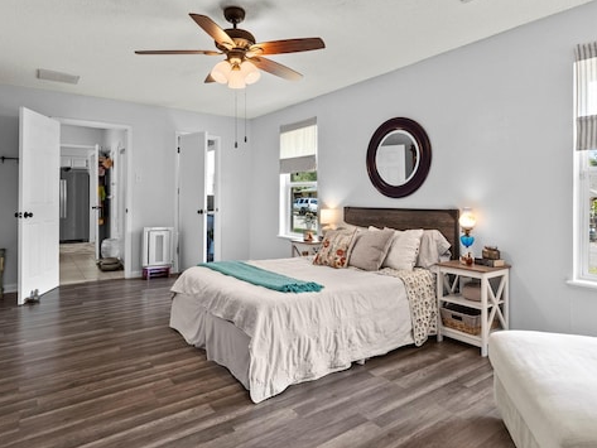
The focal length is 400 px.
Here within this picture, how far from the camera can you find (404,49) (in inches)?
146

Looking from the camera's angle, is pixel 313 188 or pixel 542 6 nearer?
pixel 542 6

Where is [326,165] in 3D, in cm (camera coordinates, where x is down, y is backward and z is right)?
(-78, -530, 37)

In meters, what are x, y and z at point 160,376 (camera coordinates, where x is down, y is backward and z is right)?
(1.03, -2.67, -0.93)

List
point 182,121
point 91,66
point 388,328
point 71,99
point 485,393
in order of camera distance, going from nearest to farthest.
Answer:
point 485,393, point 388,328, point 91,66, point 71,99, point 182,121

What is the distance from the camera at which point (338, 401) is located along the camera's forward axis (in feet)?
7.76

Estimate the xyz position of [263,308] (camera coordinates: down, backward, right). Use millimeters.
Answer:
(528, -2481, -222)

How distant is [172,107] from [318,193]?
2751 mm

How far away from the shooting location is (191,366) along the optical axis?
2.83 m

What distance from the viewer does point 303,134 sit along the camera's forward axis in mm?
5750

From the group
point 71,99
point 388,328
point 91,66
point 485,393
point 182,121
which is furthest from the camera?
point 182,121

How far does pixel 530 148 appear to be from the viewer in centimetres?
320

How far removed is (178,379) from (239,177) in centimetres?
462

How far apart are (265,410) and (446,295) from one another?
1992mm

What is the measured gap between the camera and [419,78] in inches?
159

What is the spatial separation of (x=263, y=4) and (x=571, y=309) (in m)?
3.20

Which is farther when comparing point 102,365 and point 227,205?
point 227,205

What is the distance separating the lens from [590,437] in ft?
4.32

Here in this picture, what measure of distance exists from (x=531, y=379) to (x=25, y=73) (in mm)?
5498

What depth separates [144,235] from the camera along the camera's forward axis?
5953 mm

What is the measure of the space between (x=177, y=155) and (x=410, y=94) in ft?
12.5

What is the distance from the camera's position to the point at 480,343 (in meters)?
3.12

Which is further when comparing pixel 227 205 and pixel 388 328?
pixel 227 205
